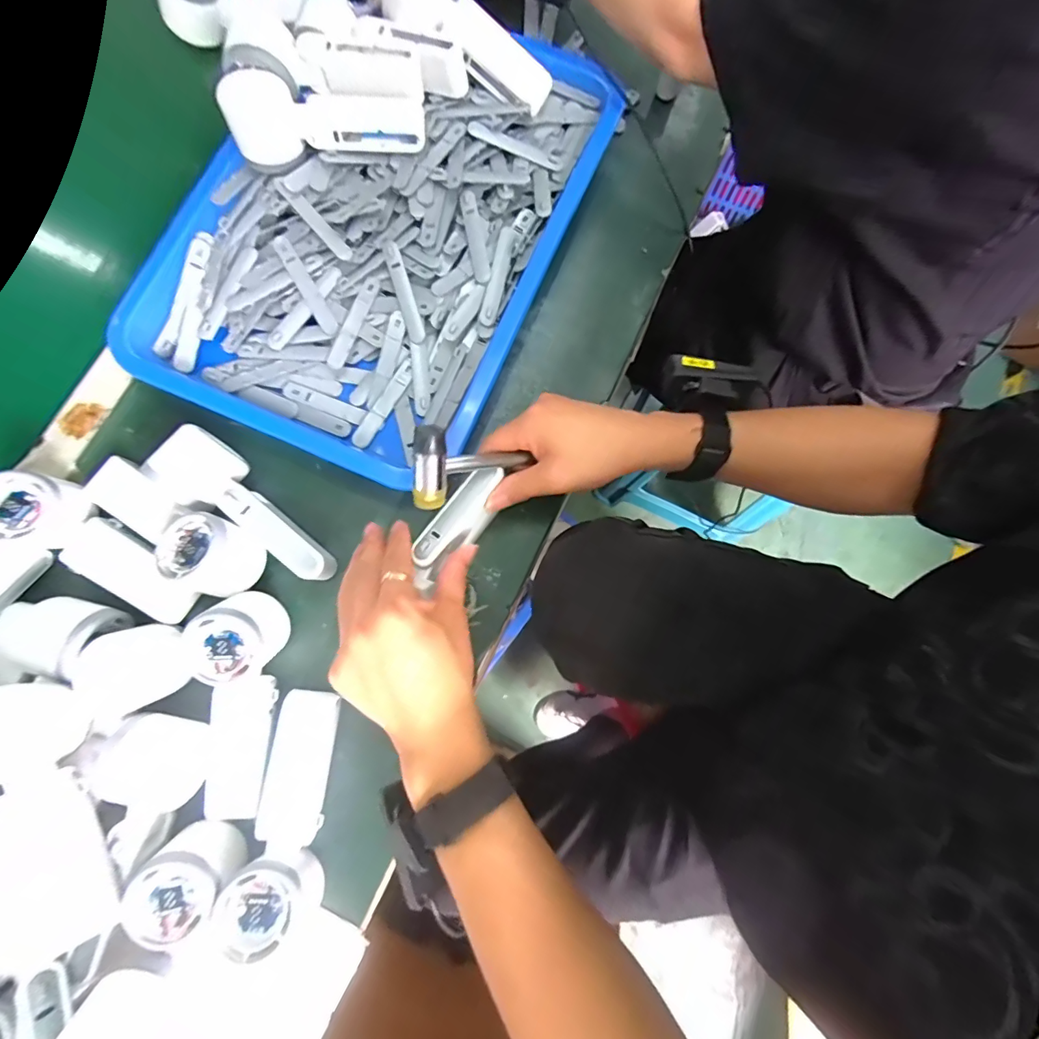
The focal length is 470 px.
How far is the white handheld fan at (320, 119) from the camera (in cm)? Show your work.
Opposite edges: (216, 84), (420, 151)
Physical size ~ 19.0 cm
Size in the image = sqrt((420 - 216)**2 + (151 - 84)**2) = 215 px
Depth = focal length * physical size / size in the image = 470 * 19.0 / 215 = 41.5 cm
